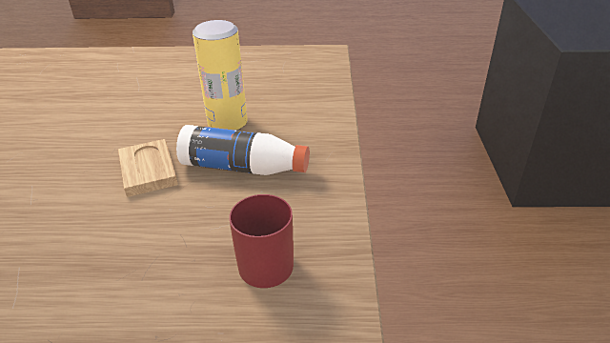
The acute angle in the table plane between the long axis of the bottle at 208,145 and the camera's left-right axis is 13°.
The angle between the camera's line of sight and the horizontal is 38°.
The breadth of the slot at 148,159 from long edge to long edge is 0.03 m.
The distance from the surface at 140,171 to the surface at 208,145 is 0.09 m.
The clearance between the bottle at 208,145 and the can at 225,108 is 0.04 m.
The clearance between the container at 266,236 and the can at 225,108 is 0.21 m.
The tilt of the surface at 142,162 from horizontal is 1°.
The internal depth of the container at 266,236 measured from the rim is 0.06 m.
